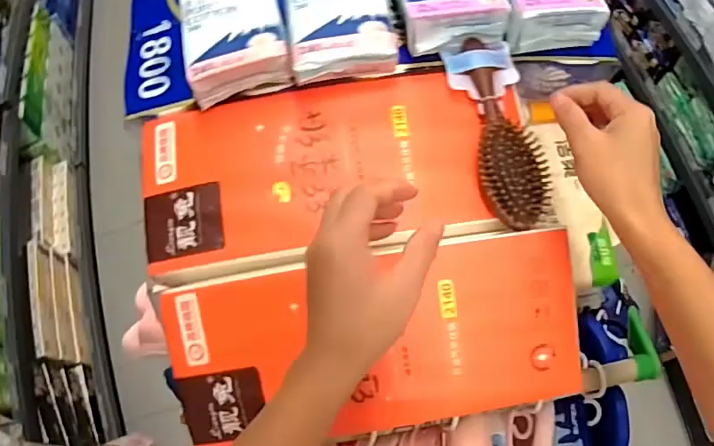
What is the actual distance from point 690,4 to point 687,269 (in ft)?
3.922

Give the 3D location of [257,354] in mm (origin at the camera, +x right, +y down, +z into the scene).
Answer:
(-89, 113, 467)

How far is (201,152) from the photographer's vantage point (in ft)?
1.682

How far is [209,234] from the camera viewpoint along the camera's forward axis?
49.4cm

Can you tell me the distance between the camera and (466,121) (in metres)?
0.514

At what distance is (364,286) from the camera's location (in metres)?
0.323

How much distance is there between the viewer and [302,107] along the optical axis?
52.4 cm

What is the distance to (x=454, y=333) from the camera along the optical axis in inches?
18.27

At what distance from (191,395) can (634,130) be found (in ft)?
1.419

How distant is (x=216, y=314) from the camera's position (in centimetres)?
47.0

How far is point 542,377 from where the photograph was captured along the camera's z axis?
46.8 centimetres

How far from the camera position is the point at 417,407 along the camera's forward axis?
1.529 ft

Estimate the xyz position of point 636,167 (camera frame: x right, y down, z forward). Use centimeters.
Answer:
(18.8, -4.4, 33.8)

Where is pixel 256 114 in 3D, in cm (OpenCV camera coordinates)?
(-9.8, -10.7, 52.2)
